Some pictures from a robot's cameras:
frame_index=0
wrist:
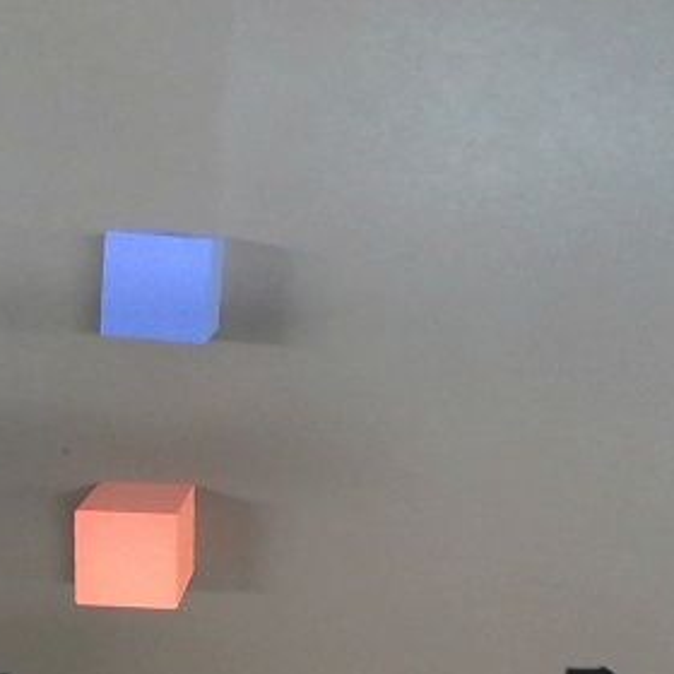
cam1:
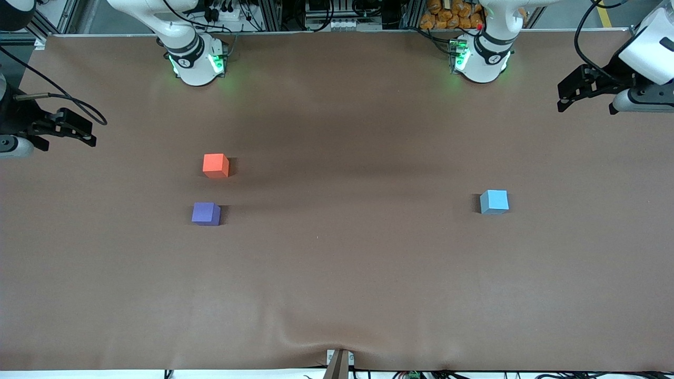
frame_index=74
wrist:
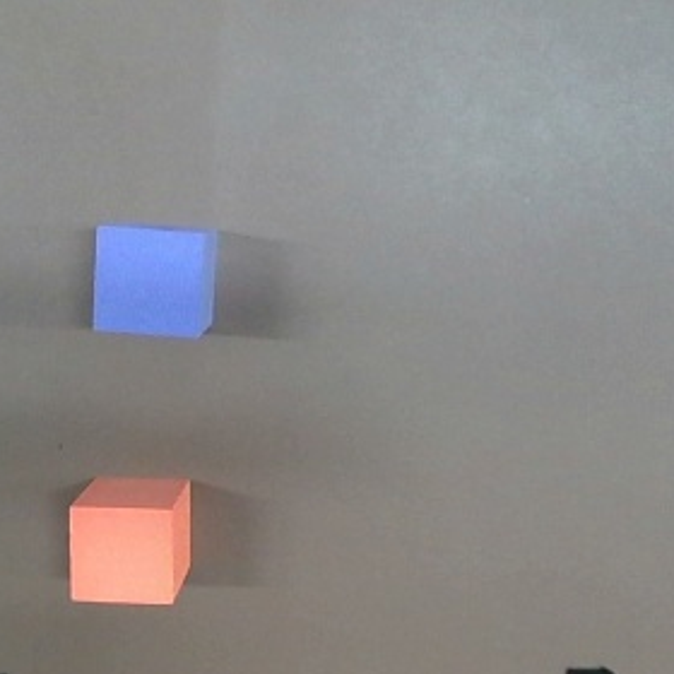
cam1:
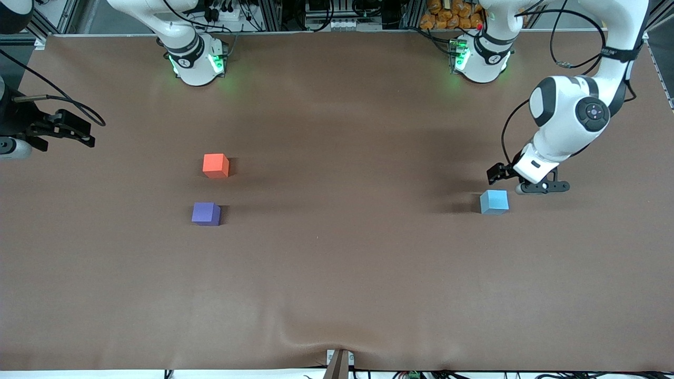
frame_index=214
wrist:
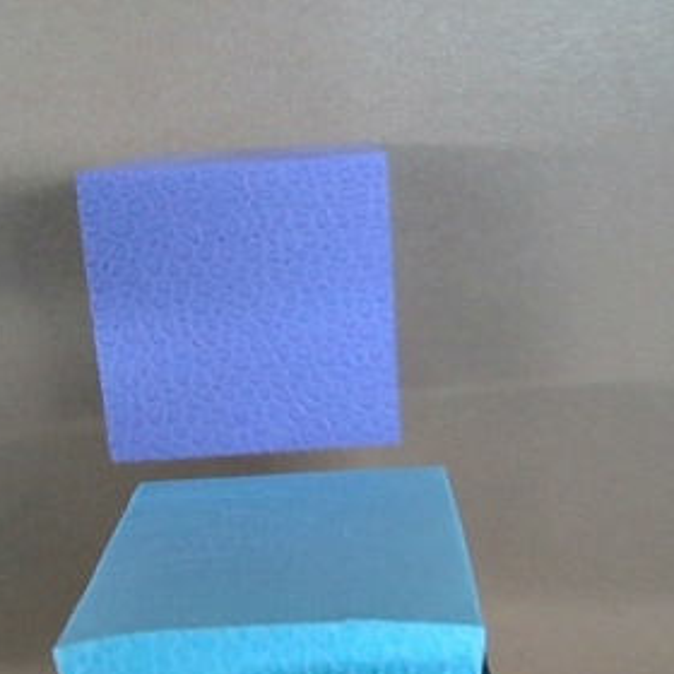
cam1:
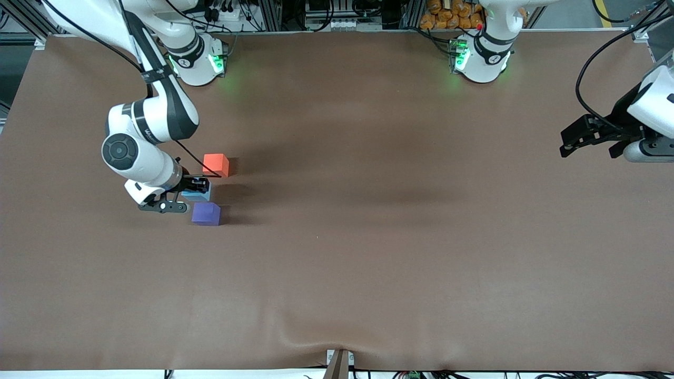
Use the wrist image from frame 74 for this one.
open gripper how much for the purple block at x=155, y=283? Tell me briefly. The breadth of the purple block at x=155, y=283 is about 6.7 cm.
